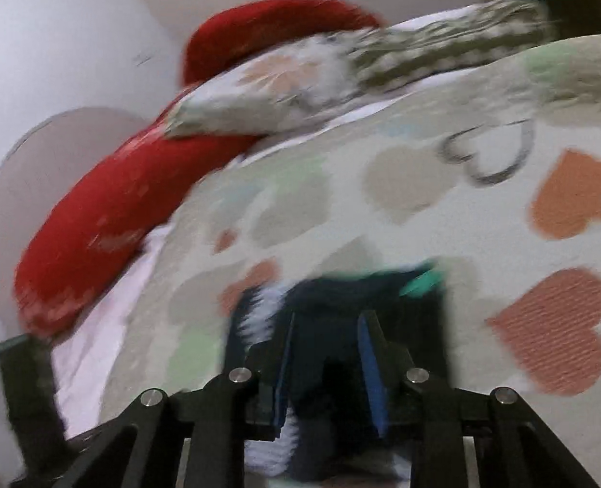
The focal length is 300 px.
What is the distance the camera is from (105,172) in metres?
0.610

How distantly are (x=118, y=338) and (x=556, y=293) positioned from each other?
619 millimetres

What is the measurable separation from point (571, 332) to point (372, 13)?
936 millimetres

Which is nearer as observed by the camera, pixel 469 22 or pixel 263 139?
pixel 469 22

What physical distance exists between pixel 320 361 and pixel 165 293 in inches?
14.38

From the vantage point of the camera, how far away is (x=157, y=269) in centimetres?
49.6

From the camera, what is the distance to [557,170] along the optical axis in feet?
0.611

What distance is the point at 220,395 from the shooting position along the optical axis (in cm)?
7.1

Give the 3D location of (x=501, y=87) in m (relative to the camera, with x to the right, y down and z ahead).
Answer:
(0.252, -0.202, 0.275)

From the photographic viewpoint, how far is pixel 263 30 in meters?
0.569

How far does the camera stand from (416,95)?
0.411m

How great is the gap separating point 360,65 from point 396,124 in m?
0.172

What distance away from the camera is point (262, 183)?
47.6 centimetres

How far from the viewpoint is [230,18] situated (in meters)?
0.524

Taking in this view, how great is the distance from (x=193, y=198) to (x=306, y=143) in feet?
0.877

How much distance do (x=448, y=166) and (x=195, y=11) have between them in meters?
2.281

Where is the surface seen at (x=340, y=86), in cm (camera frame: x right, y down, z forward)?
(7.8, -32.7, 54.9)

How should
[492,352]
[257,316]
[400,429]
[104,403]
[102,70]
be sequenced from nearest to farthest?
[400,429]
[492,352]
[257,316]
[104,403]
[102,70]

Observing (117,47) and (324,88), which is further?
(117,47)

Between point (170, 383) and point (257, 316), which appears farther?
point (170, 383)

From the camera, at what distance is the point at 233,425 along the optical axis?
6.1cm

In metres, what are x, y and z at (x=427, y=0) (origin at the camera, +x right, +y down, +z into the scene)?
(0.715, -1.453, 1.194)

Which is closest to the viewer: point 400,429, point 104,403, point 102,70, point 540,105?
point 400,429
